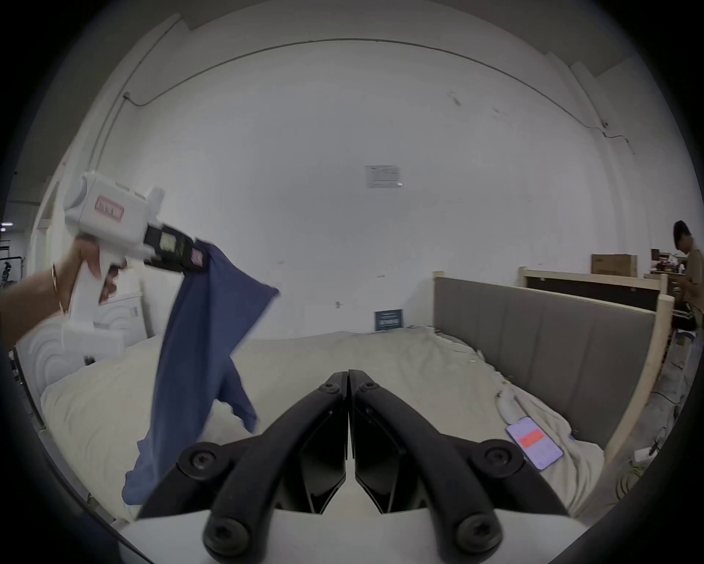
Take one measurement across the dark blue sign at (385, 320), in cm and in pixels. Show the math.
Actual size: about 17.6 cm
Endpoints: (374, 321), (402, 319)
Size in the image = sqrt((402 - 374)^2 + (321 - 319)^2) = 28 px
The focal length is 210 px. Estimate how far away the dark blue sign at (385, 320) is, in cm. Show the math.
Depth = focal length * actual size / size in the image = 210 * 17.6 / 28 = 132.0 cm
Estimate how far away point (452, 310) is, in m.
0.931
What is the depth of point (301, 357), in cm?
90.2
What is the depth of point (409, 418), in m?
0.063
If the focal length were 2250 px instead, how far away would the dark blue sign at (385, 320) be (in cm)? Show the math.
Depth = focal length * actual size / size in the image = 2250 * 17.6 / 28 = 1414.3 cm
